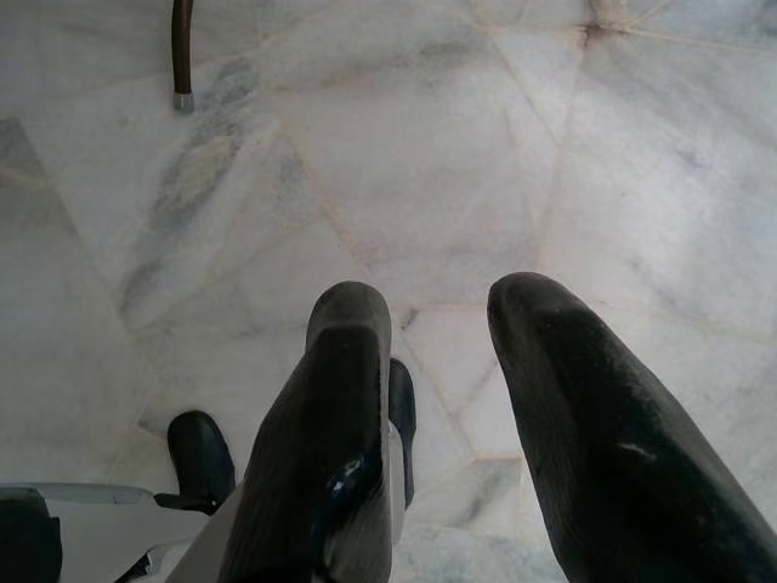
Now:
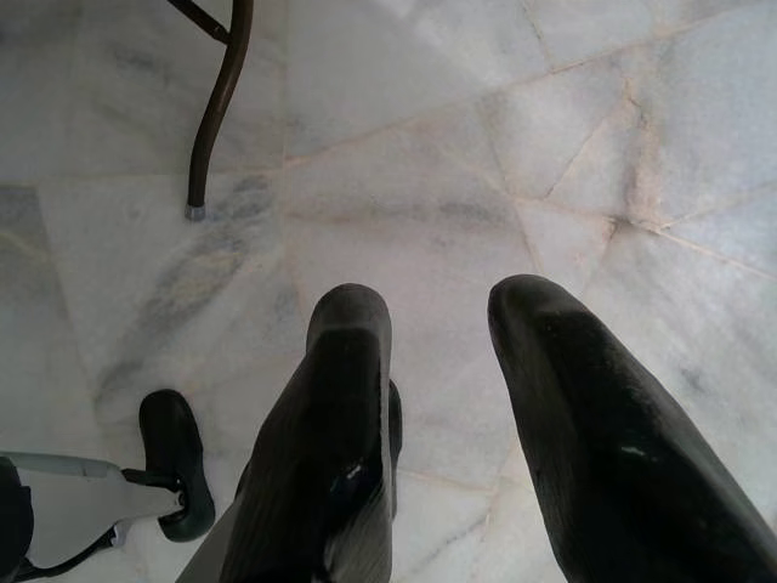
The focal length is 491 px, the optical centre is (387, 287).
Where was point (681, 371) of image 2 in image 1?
[679, 154]
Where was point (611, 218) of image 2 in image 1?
[581, 27]
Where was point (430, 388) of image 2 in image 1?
[447, 220]
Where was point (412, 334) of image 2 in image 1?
[419, 174]
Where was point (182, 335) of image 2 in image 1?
[195, 226]
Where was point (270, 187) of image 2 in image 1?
[252, 67]
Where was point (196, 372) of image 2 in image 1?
[216, 258]
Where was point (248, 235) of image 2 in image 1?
[240, 116]
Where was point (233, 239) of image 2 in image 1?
[227, 124]
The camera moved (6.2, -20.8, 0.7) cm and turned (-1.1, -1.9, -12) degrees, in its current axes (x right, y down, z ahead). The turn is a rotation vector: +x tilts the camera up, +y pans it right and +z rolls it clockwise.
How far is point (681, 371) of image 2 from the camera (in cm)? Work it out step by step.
Same point in image 1: (679, 154)
Lens distortion: small
With the camera's turn undone = (679, 154) rotated by (1.1, 1.9, 12) degrees = (726, 208)
Disparity in y = 208 - 371 = -163 px
Pixels from centre = 208 - 287 = -79 px
Depth = (focal length · move down - pixels from centre · move ahead) / disparity = (491 · (-20.8) - (-79) · 0.7) / (-163) = (-10212.8 - (-55.3)) / (-163) = -10157.5 / (-163) = 62.3 cm
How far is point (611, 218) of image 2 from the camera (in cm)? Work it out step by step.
Same point in image 1: (581, 27)
Lens distortion: small
With the camera's turn undone = (581, 27) rotated by (1.1, 1.9, 12) degrees = (654, 60)
Disparity in y = 60 - 218 = -158 px
Pixels from centre = 60 - 287 = -227 px
Depth = (focal length · move down - pixels from centre · move ahead) / disparity = (491 · (-20.8) - (-227) · 0.7) / (-158) = (-10212.8 - (-158.9)) / (-158) = -10053.9 / (-158) = 63.6 cm
